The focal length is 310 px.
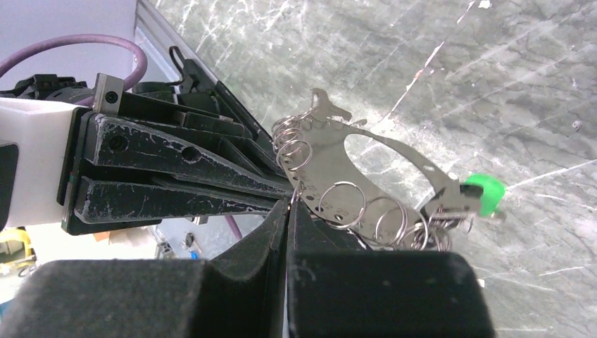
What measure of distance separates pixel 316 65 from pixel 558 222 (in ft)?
0.887

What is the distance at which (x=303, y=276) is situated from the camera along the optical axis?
0.105 feet

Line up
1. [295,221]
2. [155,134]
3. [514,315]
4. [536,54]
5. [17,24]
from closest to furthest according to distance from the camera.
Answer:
1. [295,221]
2. [155,134]
3. [536,54]
4. [514,315]
5. [17,24]

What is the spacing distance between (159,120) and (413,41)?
224 millimetres

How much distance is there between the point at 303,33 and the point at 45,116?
0.279 metres

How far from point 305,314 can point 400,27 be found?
0.301 metres

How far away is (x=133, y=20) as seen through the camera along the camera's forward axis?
1.986ft

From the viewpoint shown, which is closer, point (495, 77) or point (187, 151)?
point (187, 151)

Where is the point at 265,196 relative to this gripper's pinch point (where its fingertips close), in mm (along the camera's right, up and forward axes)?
(-16, 2, 22)

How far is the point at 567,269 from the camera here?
24.0 cm

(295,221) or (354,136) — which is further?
(354,136)

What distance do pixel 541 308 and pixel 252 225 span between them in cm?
38.6

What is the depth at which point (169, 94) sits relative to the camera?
1.373 ft

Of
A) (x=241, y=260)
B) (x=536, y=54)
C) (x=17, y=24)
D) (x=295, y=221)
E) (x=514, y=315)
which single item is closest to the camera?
(x=241, y=260)

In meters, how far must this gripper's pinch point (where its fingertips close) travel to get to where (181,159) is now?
0.061

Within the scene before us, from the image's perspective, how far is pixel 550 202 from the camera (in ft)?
0.778

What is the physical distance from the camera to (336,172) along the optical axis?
178 millimetres

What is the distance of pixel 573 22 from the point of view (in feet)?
0.671

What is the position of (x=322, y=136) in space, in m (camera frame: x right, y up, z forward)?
(0.011, 0.019, 0.187)

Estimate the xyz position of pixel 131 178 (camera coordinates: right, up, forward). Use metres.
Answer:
(-0.085, -0.005, 0.150)

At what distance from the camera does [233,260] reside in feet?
0.242

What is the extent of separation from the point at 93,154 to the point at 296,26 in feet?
0.932

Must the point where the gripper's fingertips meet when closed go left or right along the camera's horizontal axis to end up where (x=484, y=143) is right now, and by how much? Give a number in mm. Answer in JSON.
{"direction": "right", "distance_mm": 159}

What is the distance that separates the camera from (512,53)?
0.754 feet

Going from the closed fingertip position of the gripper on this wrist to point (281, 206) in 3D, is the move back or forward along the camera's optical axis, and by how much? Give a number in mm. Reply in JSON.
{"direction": "back", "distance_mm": 21}

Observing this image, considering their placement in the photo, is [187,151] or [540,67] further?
[540,67]

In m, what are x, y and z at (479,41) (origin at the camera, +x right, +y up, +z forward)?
(0.140, 0.101, 0.242)
